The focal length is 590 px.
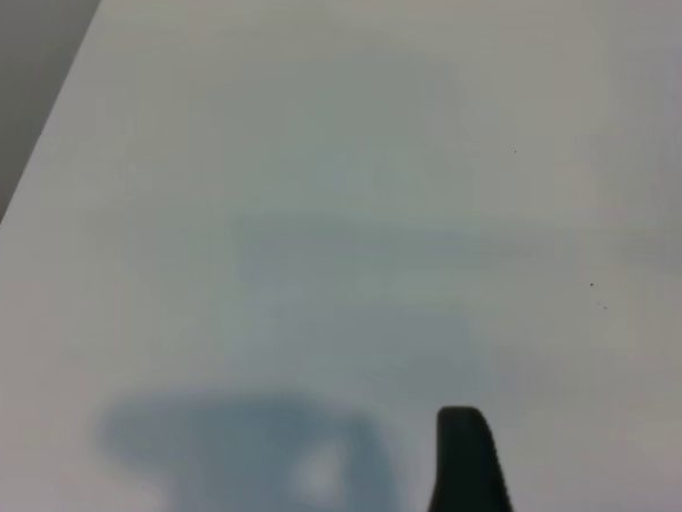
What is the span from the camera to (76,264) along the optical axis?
333mm

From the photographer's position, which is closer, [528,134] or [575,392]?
[575,392]

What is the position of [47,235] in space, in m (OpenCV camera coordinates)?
(-0.169, -0.012, 0.342)

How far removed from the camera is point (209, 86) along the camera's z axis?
15.83 inches

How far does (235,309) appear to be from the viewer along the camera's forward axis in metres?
0.32

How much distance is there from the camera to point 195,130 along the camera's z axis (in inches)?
15.06

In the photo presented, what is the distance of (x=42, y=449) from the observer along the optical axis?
281 millimetres

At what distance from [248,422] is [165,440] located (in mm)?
40

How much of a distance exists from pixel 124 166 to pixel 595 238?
28.6 cm

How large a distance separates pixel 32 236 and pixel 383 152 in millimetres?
214

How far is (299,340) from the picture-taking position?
1.014ft

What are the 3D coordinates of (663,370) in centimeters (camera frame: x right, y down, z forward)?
(16.3, 5.8, 30.3)

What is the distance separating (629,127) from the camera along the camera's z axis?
38.4 centimetres

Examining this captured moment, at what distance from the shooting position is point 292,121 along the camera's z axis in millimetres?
386

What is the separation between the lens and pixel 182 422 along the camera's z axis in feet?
0.94

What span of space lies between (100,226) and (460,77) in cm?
25.4

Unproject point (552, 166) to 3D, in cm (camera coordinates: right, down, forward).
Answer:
(13.1, -5.6, 36.8)

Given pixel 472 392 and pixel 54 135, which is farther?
pixel 54 135

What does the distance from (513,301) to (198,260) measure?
0.17 meters

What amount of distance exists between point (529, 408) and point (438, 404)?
44 mm

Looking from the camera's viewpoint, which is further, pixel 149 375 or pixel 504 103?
pixel 504 103
